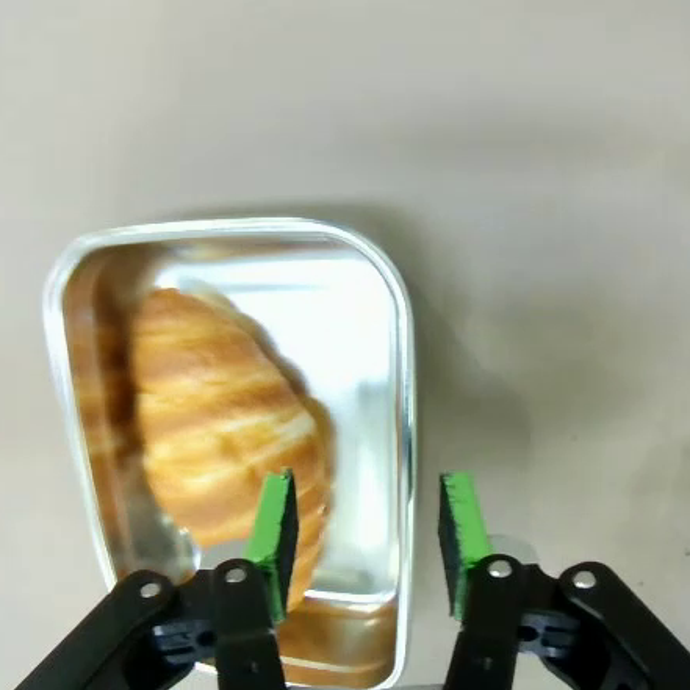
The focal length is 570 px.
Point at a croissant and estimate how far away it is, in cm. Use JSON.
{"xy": [224, 421], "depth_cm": 20.0}
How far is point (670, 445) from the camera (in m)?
0.195
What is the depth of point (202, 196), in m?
0.221
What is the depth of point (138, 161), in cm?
22.5
